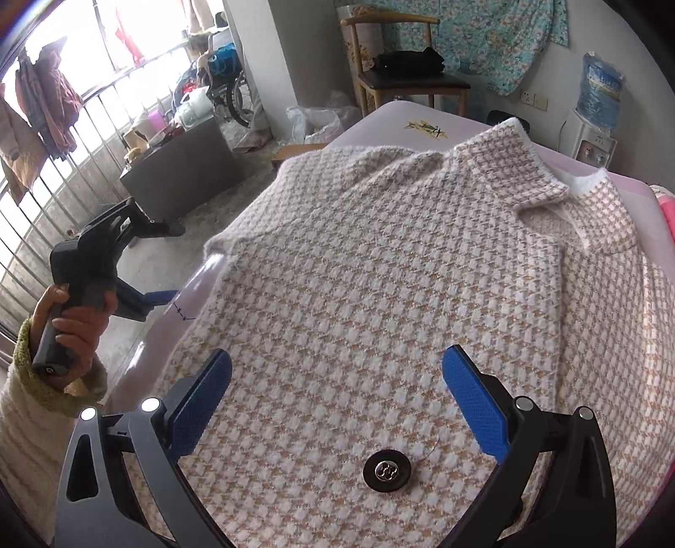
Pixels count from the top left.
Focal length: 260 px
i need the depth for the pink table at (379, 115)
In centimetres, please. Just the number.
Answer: 38.2
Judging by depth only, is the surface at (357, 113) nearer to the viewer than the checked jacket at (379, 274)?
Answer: no
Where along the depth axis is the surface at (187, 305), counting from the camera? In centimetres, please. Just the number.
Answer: 22.7
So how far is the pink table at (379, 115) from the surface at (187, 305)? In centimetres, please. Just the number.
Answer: 41.2
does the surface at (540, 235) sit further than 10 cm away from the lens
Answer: yes
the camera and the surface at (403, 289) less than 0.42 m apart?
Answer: yes
